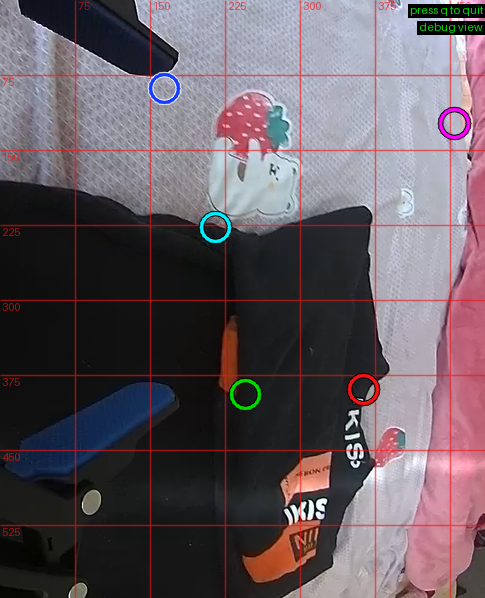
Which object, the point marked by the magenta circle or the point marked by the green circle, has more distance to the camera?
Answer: The point marked by the magenta circle
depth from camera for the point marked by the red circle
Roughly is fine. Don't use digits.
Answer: Thirty-seven centimetres
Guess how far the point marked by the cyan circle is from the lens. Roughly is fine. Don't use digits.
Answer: Twenty-two centimetres
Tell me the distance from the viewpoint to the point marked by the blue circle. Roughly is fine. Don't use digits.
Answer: Nineteen centimetres
